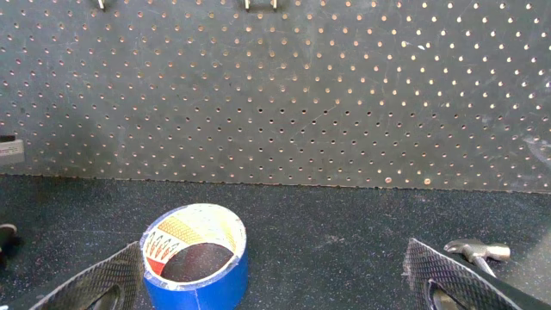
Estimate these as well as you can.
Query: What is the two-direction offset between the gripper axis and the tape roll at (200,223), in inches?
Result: left 3.0 in, down 4.6 in
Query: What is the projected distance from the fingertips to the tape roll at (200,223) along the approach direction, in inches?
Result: 5.5 in
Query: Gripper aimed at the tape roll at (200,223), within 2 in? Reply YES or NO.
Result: NO
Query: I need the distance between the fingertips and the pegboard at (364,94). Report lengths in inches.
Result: 10.4 in
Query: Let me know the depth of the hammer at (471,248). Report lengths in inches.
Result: 10.7 in
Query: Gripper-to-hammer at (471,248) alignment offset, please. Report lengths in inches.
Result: right 7.4 in, down 5.2 in
